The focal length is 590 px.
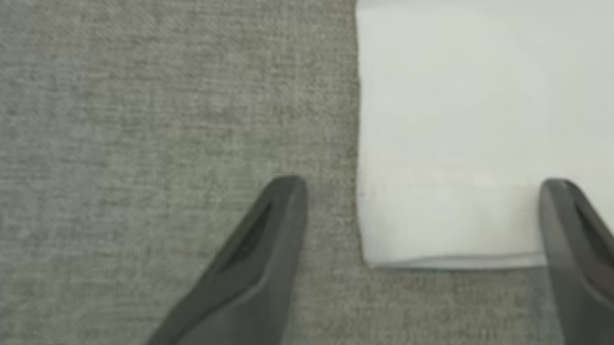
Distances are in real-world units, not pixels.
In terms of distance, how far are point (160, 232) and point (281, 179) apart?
0.074 feet

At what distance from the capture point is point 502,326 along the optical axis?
9.7cm

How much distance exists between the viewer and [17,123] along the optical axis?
110 mm

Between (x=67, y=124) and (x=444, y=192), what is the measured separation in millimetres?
68

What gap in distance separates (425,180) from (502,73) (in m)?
0.03

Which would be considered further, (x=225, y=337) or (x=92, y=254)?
(x=92, y=254)

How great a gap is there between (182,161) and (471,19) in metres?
0.06

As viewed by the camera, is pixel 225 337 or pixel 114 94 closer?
pixel 225 337

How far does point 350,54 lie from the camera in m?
0.11

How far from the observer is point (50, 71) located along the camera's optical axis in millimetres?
113

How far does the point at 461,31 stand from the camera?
11.0 cm

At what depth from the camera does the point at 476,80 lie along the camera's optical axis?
0.11 m

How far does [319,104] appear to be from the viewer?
0.11 meters

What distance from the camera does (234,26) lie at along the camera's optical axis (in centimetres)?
11.5

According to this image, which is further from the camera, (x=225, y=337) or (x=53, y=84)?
(x=53, y=84)

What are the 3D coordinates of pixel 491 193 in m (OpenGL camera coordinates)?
(0.033, -0.004, -0.100)

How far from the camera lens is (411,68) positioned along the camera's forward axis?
0.11m

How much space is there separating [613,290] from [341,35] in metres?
0.07

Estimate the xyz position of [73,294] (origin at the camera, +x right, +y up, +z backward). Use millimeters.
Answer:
(-37, -20, -101)

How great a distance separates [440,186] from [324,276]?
0.084 feet

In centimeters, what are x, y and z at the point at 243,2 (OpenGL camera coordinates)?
(-1.2, 3.3, -11.7)
